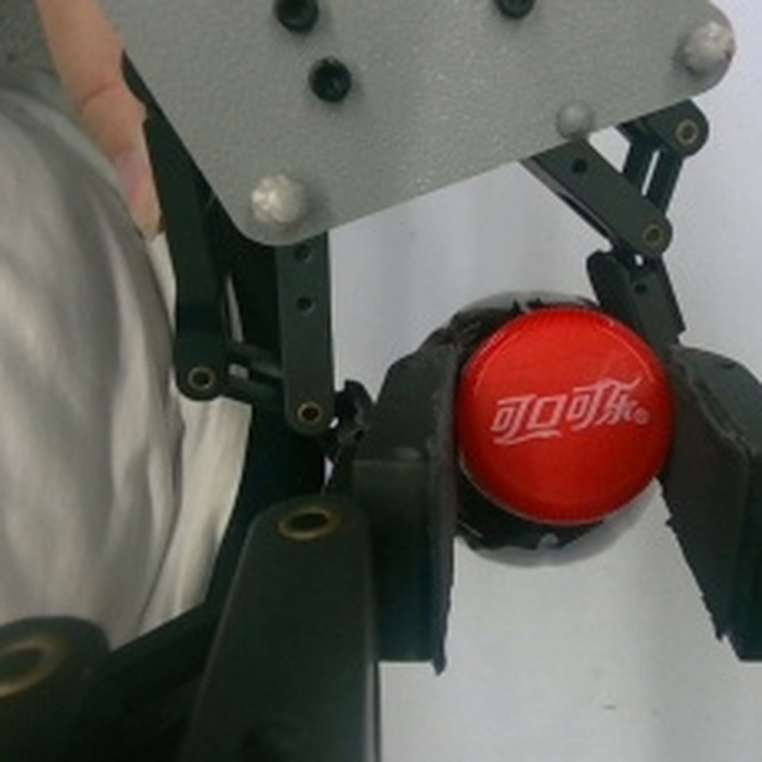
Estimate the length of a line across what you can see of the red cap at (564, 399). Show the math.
Physical size ≈ 3.1 cm
Opposite edges: (564, 306), (564, 525)
Size in the image = 525 - 306 = 219 px
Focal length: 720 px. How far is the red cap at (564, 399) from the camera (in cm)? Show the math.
Depth = focal length × physical size / size in the image = 720 × 3.1 / 219 = 10.2 cm
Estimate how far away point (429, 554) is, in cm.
7.8
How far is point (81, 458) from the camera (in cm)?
28.7
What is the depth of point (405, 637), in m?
0.08
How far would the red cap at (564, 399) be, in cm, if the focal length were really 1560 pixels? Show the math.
Depth = focal length × physical size / size in the image = 1560 × 3.1 / 219 = 22.1 cm
